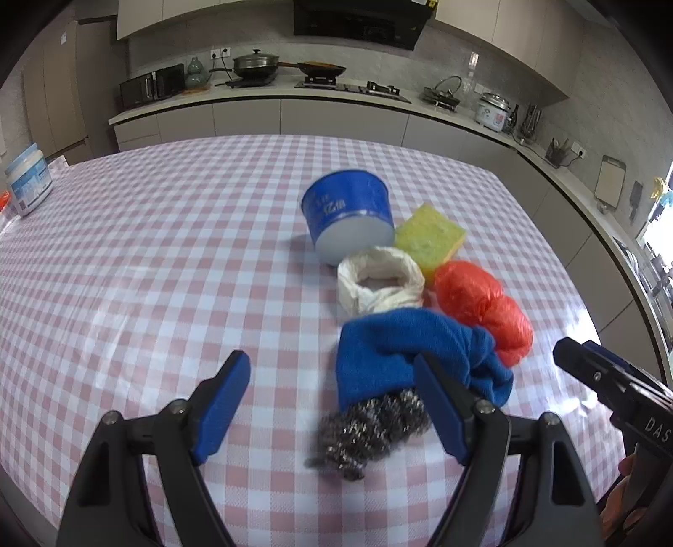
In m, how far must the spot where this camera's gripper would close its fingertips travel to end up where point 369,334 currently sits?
0.039

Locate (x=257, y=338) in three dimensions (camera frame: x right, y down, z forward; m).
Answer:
(-0.054, 0.038, 0.186)

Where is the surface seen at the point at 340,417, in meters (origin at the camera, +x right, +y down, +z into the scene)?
(0.006, 0.070, 0.126)

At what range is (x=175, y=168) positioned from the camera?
34.6cm

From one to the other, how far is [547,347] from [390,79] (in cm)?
210.8

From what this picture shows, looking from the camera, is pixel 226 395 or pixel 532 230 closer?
pixel 226 395

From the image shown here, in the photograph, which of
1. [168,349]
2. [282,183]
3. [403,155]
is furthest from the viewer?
[403,155]

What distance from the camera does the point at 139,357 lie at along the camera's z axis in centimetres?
16.1

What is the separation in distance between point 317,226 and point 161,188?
28.2 centimetres

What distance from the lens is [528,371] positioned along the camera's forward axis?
185 mm

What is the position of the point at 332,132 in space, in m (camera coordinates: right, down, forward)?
(0.020, -0.952, 1.377)

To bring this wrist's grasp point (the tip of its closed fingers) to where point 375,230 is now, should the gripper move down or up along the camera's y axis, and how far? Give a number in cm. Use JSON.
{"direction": "up", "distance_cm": 8.1}

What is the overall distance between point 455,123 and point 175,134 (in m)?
1.869

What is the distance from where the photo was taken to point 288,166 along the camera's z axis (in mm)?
359

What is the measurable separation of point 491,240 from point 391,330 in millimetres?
257

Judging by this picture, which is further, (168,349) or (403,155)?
(403,155)

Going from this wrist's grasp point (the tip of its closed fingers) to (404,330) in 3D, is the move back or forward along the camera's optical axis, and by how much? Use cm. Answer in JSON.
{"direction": "forward", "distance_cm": 2.4}

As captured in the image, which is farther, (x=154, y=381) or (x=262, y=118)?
(x=262, y=118)

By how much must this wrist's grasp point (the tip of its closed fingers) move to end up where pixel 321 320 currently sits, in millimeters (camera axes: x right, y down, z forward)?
(-5, -9, 72)

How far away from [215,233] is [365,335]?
194mm

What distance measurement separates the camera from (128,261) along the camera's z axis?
0.218 meters

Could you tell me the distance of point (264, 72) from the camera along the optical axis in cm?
123.8

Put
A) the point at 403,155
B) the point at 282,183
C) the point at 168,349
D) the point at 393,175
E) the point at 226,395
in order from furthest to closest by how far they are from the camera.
the point at 403,155
the point at 393,175
the point at 282,183
the point at 168,349
the point at 226,395

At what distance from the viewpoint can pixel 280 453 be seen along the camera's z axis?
0.451 ft

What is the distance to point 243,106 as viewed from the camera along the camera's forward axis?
122.3 cm

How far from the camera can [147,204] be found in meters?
0.282

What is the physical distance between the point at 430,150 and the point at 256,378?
1768 millimetres
